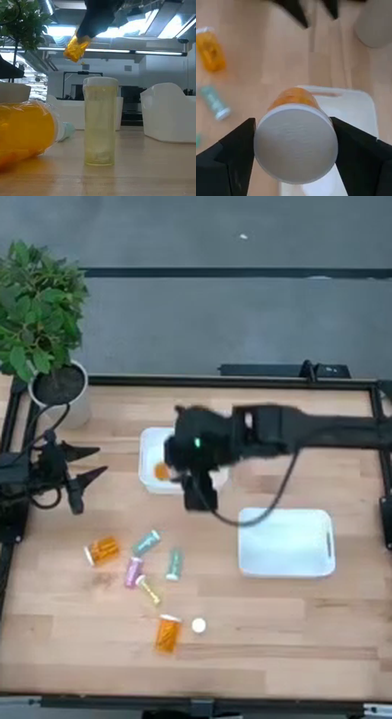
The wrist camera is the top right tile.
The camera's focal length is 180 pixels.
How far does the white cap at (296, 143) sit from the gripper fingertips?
2.0 cm

